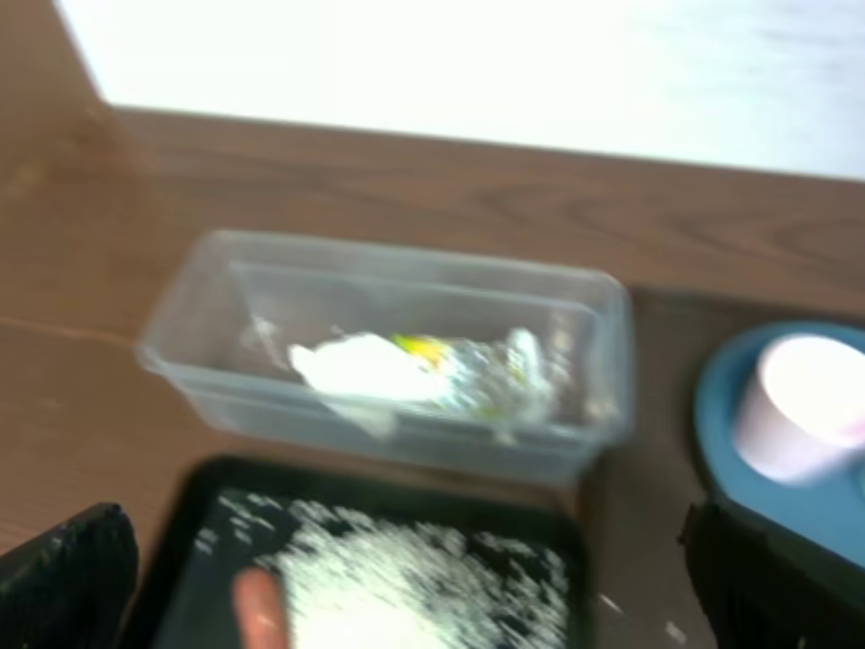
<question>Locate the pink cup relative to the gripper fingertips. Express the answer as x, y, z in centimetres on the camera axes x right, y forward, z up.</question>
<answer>(26.9, 27.6, -1.7)</answer>
